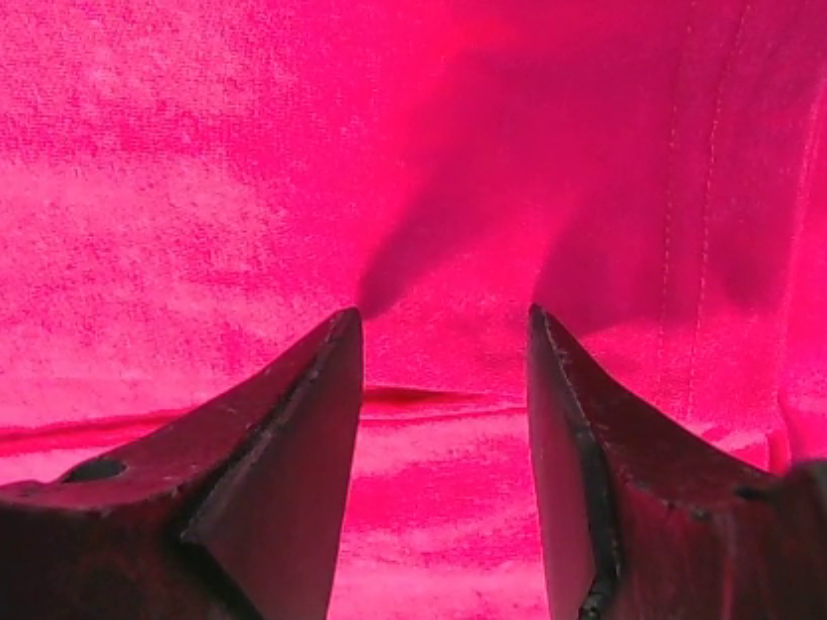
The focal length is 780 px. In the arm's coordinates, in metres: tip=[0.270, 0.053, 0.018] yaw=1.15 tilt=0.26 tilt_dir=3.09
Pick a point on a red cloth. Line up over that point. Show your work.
Red cloth: at (177, 90)
Going straight down, the gripper lands at: (444, 317)
Offset right in the picture ≈ -0.044 m
Offset up in the picture ≈ 0.046 m
Picture right, in the arm's axes = (cos(yaw), sin(yaw)) = (cos(1.15), sin(1.15)) = (0.408, 0.913)
Picture up, in the arm's axes = (-sin(yaw), cos(yaw)) = (-0.913, 0.408)
Move = offset right × picture right + offset up × picture up = -0.044 × (0.408, 0.913) + 0.046 × (-0.913, 0.408) = (-0.060, -0.021) m
Goal = tip + move = (0.270, 0.053) + (-0.060, -0.021) = (0.210, 0.032) m
Length of the move = √((-0.060)² + (-0.021)²) = 0.064 m
Already lined up (within 0.02 m)? 0.064 ≥ 0.02, so no
